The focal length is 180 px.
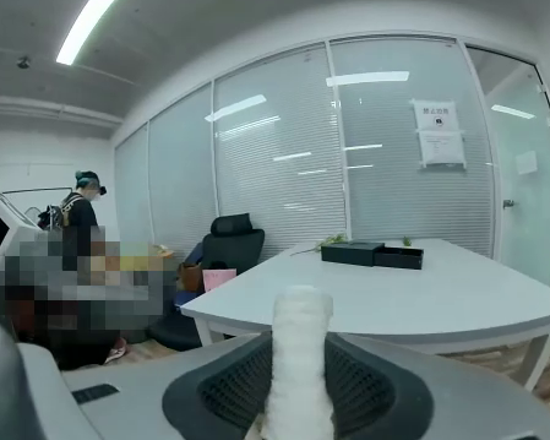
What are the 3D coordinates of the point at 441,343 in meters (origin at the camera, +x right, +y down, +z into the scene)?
(0.298, 0.219, 0.210)

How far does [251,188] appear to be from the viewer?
5.120ft

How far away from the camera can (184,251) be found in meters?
1.954

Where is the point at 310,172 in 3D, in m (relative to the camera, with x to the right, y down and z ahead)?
(0.260, -0.360, 1.353)

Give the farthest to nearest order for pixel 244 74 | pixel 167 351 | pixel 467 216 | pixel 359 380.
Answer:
pixel 244 74
pixel 167 351
pixel 467 216
pixel 359 380

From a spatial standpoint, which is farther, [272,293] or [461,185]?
[461,185]

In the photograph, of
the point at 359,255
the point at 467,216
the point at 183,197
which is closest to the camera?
the point at 359,255

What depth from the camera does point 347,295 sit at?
1.433ft

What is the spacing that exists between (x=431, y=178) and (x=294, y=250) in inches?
42.28

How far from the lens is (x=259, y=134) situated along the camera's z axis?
4.973 ft

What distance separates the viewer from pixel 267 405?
0.081 m

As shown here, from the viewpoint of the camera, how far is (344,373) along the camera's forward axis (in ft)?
0.224

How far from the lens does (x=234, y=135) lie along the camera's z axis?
161.4 cm

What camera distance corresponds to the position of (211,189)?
5.711ft

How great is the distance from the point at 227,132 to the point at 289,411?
187.4 cm

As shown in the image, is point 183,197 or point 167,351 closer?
point 167,351

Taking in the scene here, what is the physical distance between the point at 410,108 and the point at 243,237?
5.203ft

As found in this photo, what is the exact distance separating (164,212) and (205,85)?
1476 millimetres

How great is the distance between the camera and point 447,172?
3.137ft

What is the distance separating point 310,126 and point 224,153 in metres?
0.798

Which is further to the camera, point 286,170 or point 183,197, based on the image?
point 183,197

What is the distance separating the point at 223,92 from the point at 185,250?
167.1cm

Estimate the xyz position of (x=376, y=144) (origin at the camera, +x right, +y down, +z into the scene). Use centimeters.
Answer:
(70.1, -55.4, 115.8)
